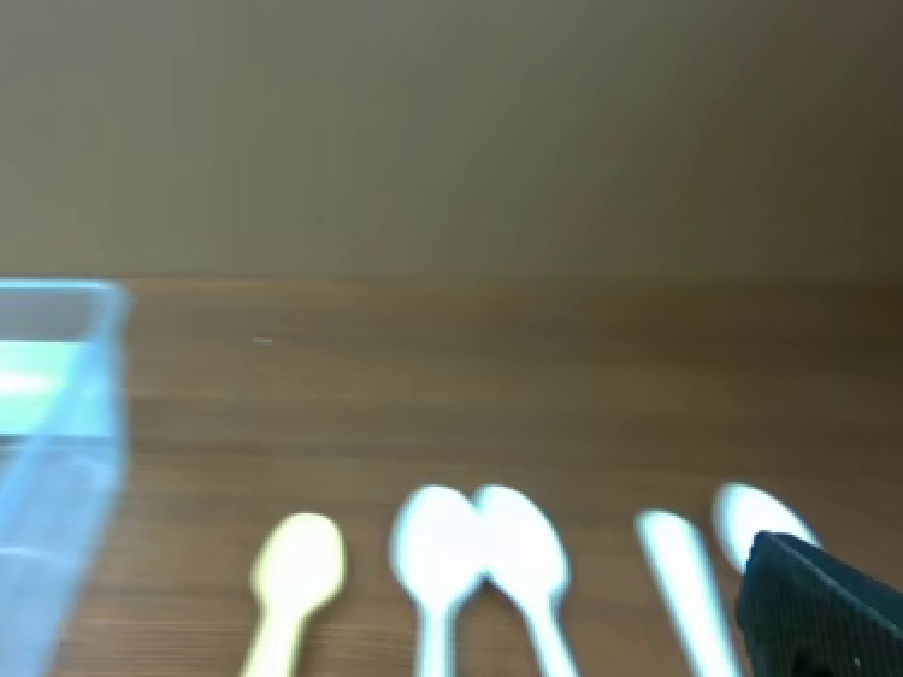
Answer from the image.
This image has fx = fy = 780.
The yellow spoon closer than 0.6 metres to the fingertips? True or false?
true
